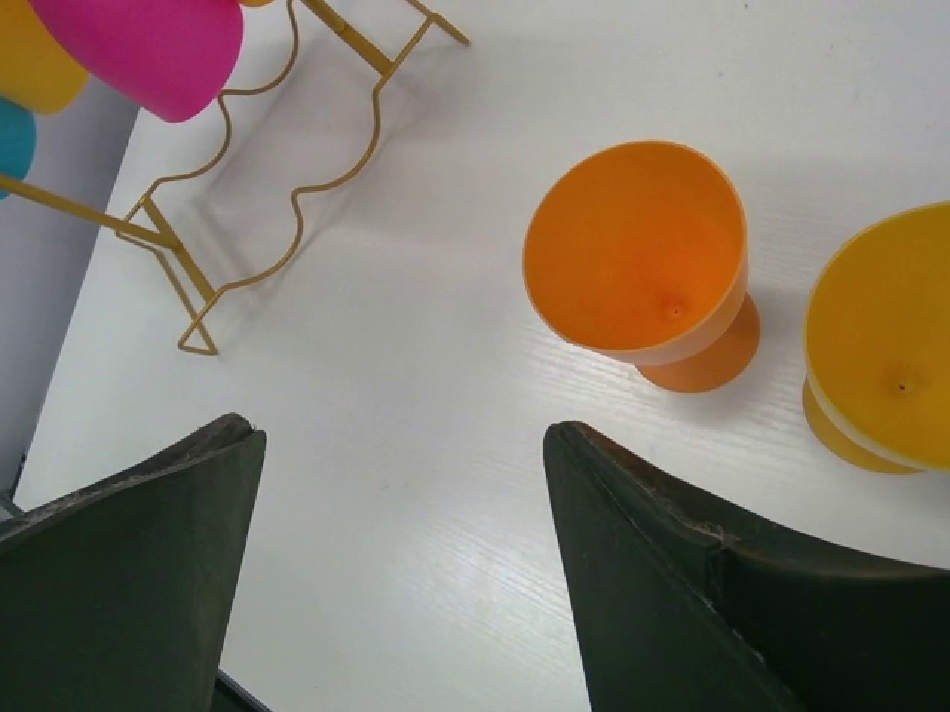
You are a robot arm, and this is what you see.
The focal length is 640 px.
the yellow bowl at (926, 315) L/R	Right
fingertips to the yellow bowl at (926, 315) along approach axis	3.4 in
